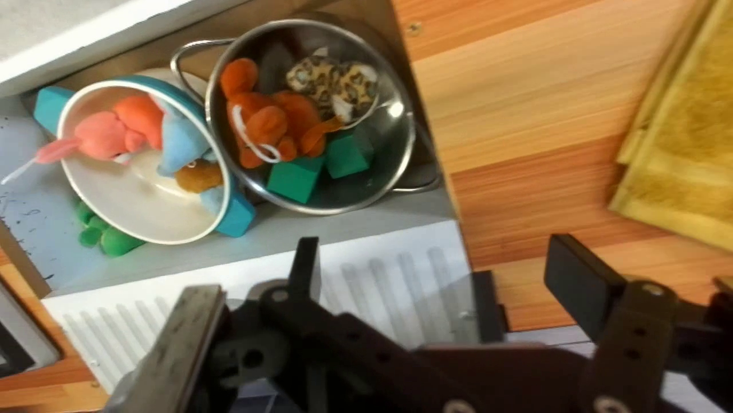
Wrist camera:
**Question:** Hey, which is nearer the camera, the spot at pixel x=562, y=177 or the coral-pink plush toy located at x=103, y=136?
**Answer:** the spot at pixel x=562, y=177

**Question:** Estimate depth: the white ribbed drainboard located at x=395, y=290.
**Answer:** 26.0 cm

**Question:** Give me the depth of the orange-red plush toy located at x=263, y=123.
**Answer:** 24.3 cm

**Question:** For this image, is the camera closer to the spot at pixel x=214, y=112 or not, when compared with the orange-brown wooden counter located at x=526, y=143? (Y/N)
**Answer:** N

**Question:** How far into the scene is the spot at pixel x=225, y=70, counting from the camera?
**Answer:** 25.0 cm

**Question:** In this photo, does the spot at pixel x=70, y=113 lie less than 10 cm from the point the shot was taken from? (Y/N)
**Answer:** N

